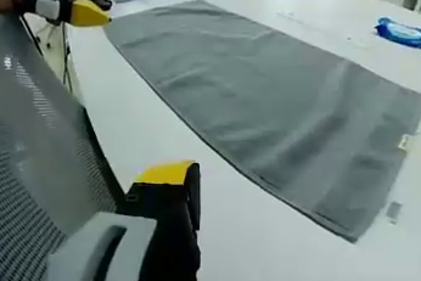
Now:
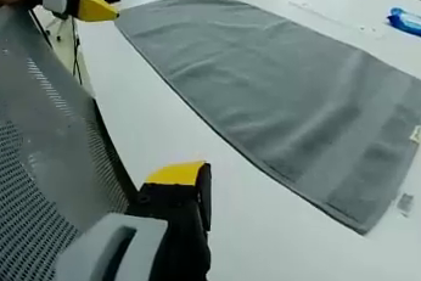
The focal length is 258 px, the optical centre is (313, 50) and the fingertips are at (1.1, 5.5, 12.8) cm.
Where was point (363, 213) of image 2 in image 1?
[351, 221]
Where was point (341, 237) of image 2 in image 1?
[330, 245]
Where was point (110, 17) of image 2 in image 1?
[102, 22]
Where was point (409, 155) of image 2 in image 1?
[397, 163]
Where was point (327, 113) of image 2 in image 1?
[314, 123]
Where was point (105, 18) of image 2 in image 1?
[97, 23]
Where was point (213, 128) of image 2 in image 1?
[201, 137]
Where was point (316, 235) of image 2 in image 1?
[305, 243]
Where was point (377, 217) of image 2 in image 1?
[366, 225]
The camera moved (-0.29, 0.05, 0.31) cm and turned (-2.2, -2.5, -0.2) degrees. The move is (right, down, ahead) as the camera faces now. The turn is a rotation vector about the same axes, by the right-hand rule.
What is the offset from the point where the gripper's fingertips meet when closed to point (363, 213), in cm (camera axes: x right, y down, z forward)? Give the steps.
Same point in image 1: (351, 221)
Lens distortion: too large to triangulate
Estimated depth ≈ 22.1 cm
Right of the camera ≈ 5.1 cm
Down from the camera ≈ 16.6 cm
Offset = (right, down, depth) − fingertips = (5.1, 16.6, 22.1) − (1.1, 5.5, 12.8) = (4.0, 11.1, 9.3) cm
Would closing now pinch that exact spot? no
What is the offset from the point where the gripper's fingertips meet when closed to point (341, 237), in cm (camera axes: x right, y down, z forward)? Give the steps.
Same point in image 1: (330, 245)
Lens distortion: too large to triangulate
Estimated depth ≈ 19.5 cm
Right of the camera ≈ 2.6 cm
Down from the camera ≈ 17.7 cm
Offset = (right, down, depth) − fingertips = (2.6, 17.7, 19.5) − (1.1, 5.5, 12.8) = (1.5, 12.2, 6.7) cm
Would closing now pinch that exact spot? no
